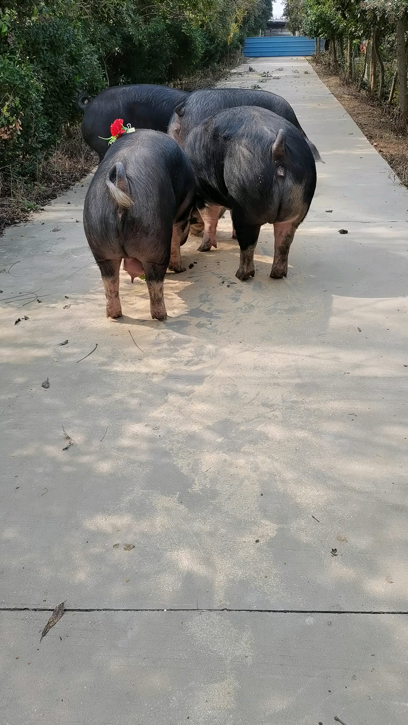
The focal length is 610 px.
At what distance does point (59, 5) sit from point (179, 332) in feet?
20.5

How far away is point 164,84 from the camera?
1582 cm

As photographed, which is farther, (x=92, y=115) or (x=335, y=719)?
(x=92, y=115)

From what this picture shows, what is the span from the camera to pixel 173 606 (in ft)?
6.96

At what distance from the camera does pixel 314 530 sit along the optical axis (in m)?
2.40

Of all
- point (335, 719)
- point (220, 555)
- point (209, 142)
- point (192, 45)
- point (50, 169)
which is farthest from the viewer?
point (192, 45)

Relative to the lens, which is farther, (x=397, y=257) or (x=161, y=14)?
(x=161, y=14)

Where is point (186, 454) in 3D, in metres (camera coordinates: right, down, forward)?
(-0.08, 0.43, 2.85)

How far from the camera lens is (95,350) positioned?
3.79 m

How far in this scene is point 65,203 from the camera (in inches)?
273

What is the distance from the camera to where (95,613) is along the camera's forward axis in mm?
2105

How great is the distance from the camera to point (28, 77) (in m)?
6.82

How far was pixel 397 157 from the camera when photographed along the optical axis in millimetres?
8539

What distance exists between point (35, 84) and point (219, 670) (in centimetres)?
692

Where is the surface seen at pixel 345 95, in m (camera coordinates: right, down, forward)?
(3.78, -7.14, 16.30)

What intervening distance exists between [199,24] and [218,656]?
54.7 ft

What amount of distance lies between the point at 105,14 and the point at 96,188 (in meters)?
8.11

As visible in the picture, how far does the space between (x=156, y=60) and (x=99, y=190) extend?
11482mm

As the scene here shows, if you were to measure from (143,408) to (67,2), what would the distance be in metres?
7.17

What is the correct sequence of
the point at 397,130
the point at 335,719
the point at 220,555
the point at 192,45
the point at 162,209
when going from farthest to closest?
the point at 192,45 → the point at 397,130 → the point at 162,209 → the point at 220,555 → the point at 335,719

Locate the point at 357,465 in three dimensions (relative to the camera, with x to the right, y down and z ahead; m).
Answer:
(0.69, 0.46, 2.74)

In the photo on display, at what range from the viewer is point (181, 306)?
14.3 feet
